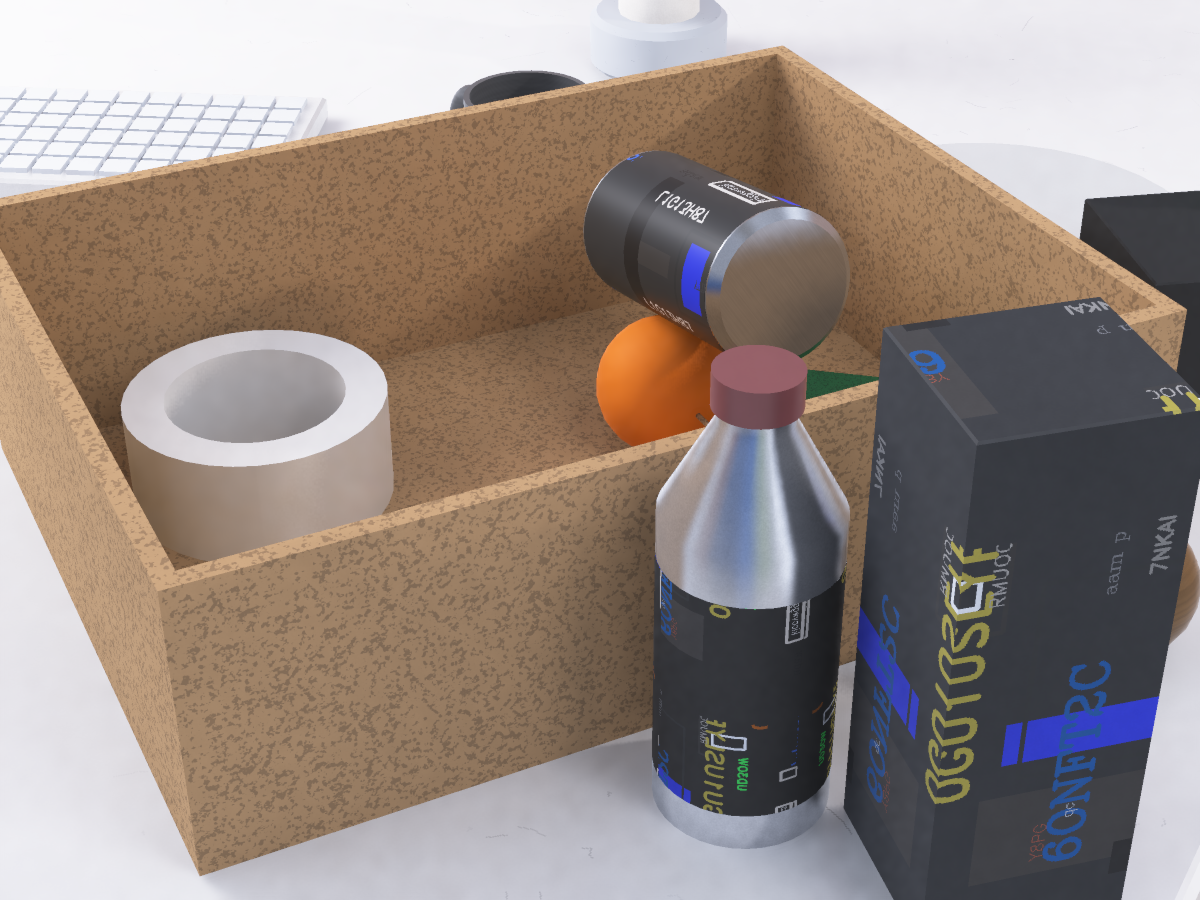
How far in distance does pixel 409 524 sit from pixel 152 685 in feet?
0.350

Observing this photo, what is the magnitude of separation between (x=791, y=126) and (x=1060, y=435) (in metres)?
0.461

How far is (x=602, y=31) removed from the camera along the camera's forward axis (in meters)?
1.264

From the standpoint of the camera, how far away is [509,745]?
0.729 meters

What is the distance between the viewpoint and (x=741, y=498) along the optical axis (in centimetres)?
63.8

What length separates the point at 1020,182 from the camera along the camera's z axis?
1127 millimetres

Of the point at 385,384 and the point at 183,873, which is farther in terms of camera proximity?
the point at 385,384

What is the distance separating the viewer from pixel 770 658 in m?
0.660

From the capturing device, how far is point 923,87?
126.6cm

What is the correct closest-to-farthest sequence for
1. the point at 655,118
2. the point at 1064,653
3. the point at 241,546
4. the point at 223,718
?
1. the point at 1064,653
2. the point at 223,718
3. the point at 241,546
4. the point at 655,118

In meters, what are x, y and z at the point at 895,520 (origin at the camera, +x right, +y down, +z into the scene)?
(0.091, 0.022, 0.629)

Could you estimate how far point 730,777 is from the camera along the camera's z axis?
0.687m

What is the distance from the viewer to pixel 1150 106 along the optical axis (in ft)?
4.068

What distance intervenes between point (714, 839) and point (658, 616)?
85 mm

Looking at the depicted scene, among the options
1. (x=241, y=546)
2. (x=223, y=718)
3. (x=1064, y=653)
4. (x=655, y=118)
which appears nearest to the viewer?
(x=1064, y=653)

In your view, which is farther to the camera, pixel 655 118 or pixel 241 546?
pixel 655 118

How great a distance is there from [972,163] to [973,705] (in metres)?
0.582

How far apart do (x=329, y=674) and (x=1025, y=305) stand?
1.151 feet

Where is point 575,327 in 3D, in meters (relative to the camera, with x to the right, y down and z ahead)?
(-0.012, -0.060, 1.006)

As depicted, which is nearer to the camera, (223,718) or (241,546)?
(223,718)

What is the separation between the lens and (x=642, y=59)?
1.256 m

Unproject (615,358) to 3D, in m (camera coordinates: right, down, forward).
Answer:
(0.007, -0.039, 0.881)

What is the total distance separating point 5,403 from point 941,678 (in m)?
0.444
